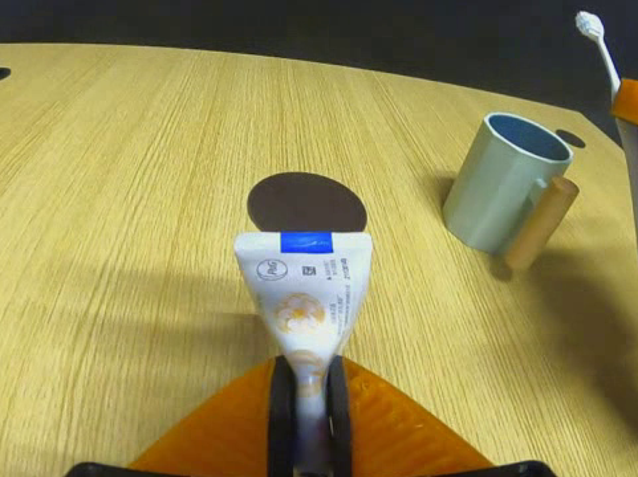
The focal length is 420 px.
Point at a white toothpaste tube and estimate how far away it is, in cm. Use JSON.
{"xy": [303, 294], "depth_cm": 13.3}
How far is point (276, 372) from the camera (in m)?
0.119
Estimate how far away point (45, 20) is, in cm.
52.8
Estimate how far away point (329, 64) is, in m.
0.656
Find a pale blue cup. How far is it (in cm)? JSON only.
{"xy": [506, 180], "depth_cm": 29.7}
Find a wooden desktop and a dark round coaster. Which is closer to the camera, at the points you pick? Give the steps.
Wooden desktop: pixel (16, 255), depth ≈ 24.9 cm
Dark round coaster: pixel (307, 203), depth ≈ 35.6 cm
Depths: 24.9 < 35.6
Closer: wooden desktop
